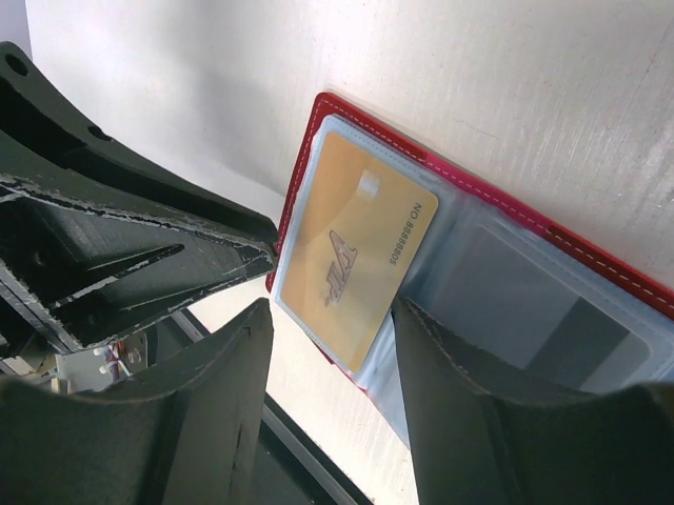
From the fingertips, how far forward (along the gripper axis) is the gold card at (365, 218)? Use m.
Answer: 0.030
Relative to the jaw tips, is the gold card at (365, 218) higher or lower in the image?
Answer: Higher
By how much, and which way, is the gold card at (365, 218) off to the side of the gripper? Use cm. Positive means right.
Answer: 1.2
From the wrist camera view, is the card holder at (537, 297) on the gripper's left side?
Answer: Nope
